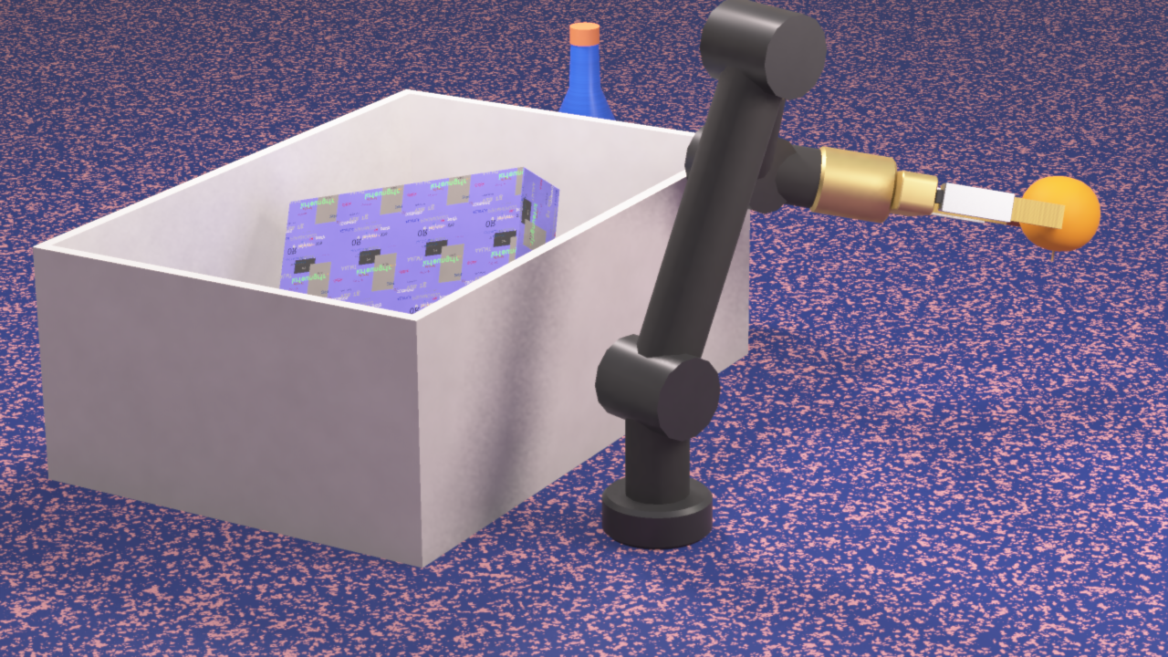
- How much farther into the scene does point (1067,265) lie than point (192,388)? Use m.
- about 0.67 m
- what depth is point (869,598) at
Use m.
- about 2.52 m
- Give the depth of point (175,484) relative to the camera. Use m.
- about 2.70 m
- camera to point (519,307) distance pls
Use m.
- about 2.66 m
